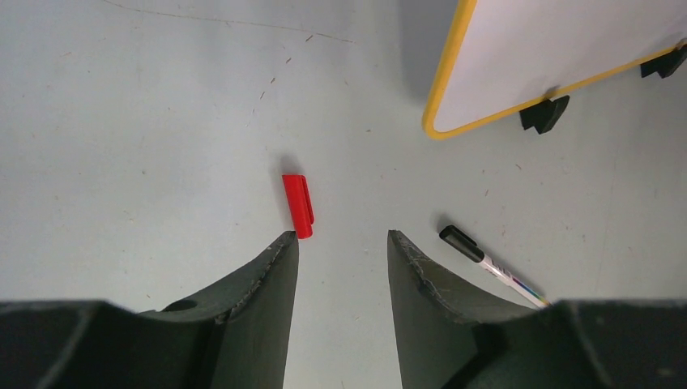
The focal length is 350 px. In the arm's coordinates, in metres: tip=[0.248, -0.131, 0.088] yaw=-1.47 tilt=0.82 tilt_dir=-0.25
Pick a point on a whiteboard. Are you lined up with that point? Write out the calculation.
Whiteboard: pixel (528, 48)
Spot straight below the gripper: (303, 213)
Error right in the image ~ 0.117 m
Error up in the image ~ 0.094 m
Image right, in the arm's axes = (cos(yaw), sin(yaw)) = (cos(-1.47), sin(-1.47)) = (0.101, -0.995)
Image up, in the arm's axes = (-sin(yaw), cos(yaw)) = (0.995, 0.101)
Move = error right * image right + error up * image up = 0.117 * (0.101, -0.995) + 0.094 * (0.995, 0.101) = (0.105, -0.107) m
New position = tip + move = (0.248, -0.131) + (0.105, -0.107) = (0.353, -0.238) m
Length of the move = sqrt(0.105**2 + (-0.107)**2) = 0.150 m
Lined up (within 0.02 m)? 0.150 >= 0.02, so no
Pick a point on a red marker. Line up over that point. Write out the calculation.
Red marker: pixel (294, 180)
Spot straight below the gripper: (303, 213)
Error right in the image ~ -0.005 m
Error up in the image ~ 0.021 m
Image right, in the arm's axes = (cos(yaw), sin(yaw)) = (cos(-1.47), sin(-1.47)) = (0.101, -0.995)
Image up, in the arm's axes = (-sin(yaw), cos(yaw)) = (0.995, 0.101)
Move = error right * image right + error up * image up = -0.005 * (0.101, -0.995) + 0.021 * (0.995, 0.101) = (0.020, 0.007) m
New position = tip + move = (0.248, -0.131) + (0.020, 0.007) = (0.268, -0.124) m
Length of the move = sqrt(0.020**2 + 0.007**2) = 0.021 m
Lined up already (within 0.02 m)? 0.021 >= 0.02, so no
